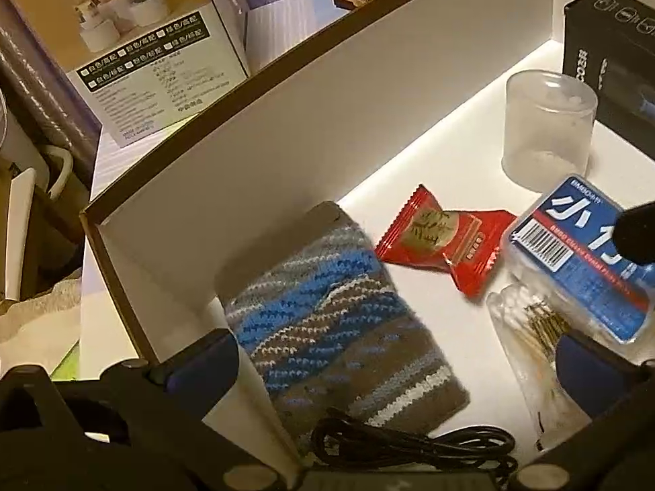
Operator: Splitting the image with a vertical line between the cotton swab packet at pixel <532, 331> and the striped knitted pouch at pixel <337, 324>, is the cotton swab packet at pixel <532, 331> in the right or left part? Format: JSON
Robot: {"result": "right"}
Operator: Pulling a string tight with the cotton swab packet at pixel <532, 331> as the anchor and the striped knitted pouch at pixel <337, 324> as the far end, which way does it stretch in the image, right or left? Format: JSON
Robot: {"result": "left"}
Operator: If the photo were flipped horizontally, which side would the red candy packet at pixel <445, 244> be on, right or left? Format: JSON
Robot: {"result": "left"}
